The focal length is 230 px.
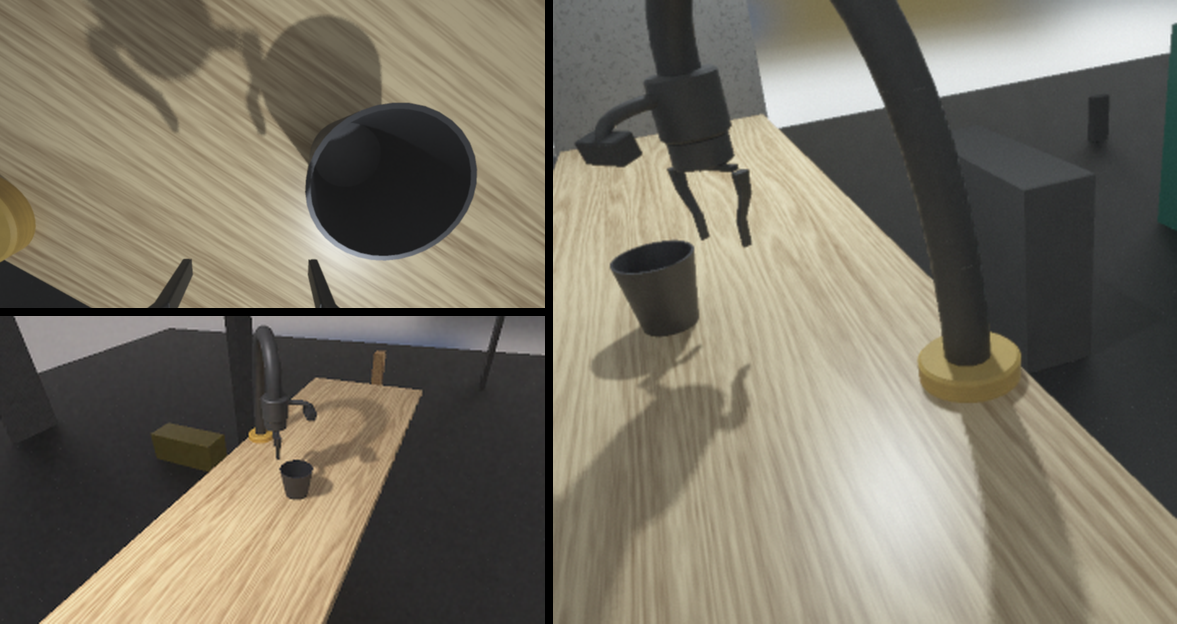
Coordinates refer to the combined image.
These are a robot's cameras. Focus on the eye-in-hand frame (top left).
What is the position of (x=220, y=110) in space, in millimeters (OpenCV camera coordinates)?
(-45, -37, 199)

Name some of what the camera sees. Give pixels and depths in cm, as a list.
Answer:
- cup (389, 180): 18.3 cm

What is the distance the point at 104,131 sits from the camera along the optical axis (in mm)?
206

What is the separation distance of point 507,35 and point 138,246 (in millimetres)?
369

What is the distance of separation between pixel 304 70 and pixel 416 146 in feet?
0.331

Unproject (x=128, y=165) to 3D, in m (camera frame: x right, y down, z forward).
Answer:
(-0.134, 0.011, 0.212)

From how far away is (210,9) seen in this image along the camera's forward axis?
18.3cm

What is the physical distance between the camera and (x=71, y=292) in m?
0.245

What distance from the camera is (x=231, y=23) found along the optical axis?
0.184 meters

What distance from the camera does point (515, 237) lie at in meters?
0.218

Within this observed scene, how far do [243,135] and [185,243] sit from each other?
12.5cm

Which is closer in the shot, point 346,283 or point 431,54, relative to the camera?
point 431,54

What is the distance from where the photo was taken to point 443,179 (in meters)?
0.140

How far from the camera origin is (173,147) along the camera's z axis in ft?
0.680

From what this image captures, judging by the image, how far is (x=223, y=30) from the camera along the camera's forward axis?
186 mm

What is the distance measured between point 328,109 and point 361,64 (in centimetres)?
4.3

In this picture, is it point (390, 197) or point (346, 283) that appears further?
point (346, 283)
